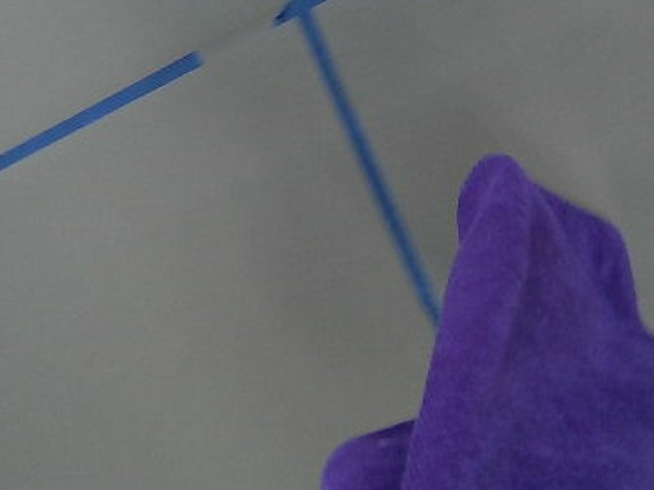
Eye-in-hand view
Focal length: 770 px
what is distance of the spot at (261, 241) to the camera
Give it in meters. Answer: From the viewpoint of this photo, the spot at (261, 241) is 0.485 m away.
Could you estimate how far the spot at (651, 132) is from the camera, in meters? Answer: The camera's distance to the spot at (651, 132) comes out to 0.421 m.
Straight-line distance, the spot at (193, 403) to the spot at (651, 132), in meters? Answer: The straight-line distance between the spot at (193, 403) and the spot at (651, 132) is 0.325 m.
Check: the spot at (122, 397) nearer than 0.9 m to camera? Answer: yes
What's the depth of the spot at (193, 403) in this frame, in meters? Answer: The depth of the spot at (193, 403) is 0.514 m.
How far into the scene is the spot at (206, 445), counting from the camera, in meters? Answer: Relative to the camera, the spot at (206, 445) sits at a depth of 0.516 m.
